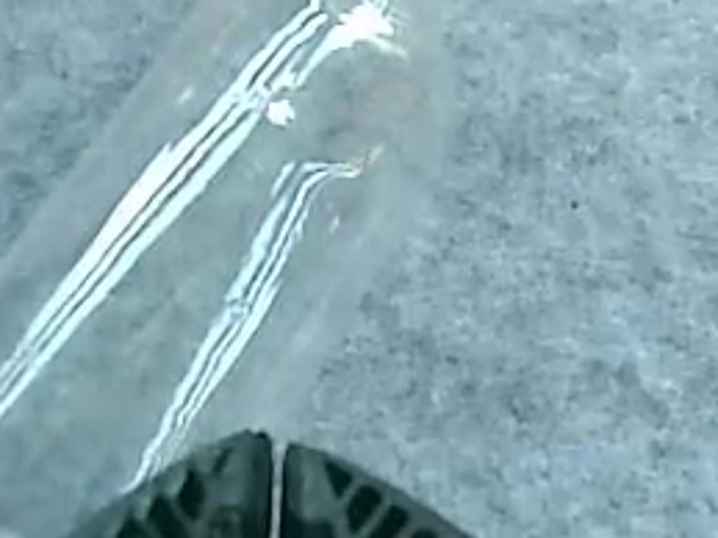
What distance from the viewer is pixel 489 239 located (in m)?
0.20

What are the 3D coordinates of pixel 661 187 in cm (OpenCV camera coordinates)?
(4.9, -1.3, 20.2)

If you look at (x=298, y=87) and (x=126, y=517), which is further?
(x=298, y=87)

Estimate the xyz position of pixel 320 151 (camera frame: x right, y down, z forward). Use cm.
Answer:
(-0.6, -1.9, 20.0)

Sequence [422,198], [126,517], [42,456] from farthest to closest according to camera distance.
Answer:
[422,198]
[42,456]
[126,517]

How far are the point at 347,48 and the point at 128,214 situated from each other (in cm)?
4.7

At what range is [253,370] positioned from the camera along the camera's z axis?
183 millimetres

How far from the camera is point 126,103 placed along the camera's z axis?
203mm

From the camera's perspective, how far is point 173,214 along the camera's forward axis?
193mm

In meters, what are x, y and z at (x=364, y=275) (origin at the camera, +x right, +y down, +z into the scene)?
(0.001, 0.001, 0.192)

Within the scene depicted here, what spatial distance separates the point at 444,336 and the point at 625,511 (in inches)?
1.42

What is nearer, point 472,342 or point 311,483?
point 311,483

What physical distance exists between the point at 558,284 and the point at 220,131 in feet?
0.19

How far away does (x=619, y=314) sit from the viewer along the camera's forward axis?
0.19 meters

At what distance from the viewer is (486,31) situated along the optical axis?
21.4 cm

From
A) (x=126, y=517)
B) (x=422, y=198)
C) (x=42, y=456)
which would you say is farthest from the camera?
(x=422, y=198)

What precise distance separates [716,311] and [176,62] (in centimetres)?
9.6

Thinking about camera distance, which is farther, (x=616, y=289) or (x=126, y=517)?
(x=616, y=289)

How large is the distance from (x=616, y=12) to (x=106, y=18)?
0.290 feet

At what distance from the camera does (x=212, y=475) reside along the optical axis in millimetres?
116

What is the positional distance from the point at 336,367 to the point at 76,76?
0.07 meters

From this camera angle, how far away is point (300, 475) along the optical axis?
115 mm

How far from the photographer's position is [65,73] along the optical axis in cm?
20.5
